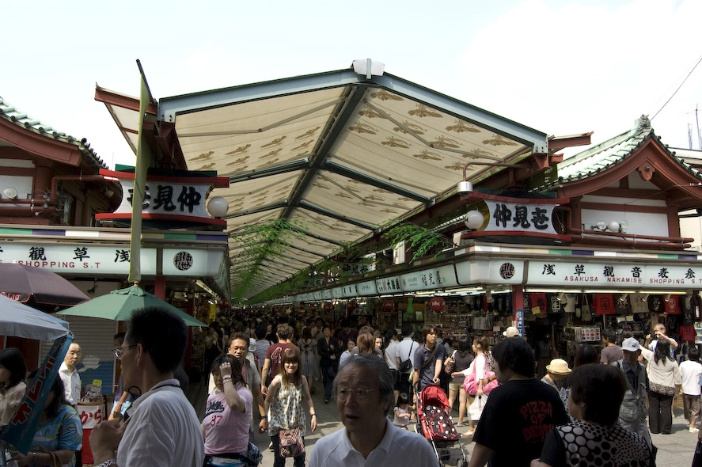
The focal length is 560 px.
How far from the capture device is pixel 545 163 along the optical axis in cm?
1080

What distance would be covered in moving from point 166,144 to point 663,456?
9.33 meters

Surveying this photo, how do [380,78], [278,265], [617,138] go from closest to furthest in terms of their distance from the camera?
[380,78] → [617,138] → [278,265]

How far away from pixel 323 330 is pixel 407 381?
173 inches

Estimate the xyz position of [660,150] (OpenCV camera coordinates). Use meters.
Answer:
(6.85, -1.83, 12.49)

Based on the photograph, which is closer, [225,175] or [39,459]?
[39,459]

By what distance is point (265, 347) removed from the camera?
11875 millimetres

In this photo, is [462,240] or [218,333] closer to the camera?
[462,240]

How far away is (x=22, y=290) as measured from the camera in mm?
6598

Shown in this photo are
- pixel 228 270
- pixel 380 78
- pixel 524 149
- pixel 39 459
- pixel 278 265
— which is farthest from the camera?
pixel 278 265

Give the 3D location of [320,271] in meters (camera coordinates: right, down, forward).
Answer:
(-1.31, 1.63, 23.97)

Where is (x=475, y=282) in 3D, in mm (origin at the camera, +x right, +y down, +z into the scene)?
(2390, 936, 10859)

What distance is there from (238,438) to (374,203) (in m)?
10.3

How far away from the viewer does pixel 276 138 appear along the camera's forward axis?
1083cm

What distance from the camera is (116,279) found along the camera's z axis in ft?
38.3

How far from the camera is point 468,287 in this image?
483 inches

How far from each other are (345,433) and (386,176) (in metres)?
10.5

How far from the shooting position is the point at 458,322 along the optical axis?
16031mm

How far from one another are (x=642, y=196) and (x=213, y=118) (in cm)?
1015

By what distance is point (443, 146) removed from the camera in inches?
435

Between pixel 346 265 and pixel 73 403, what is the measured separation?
14998 mm

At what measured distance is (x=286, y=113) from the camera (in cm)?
980
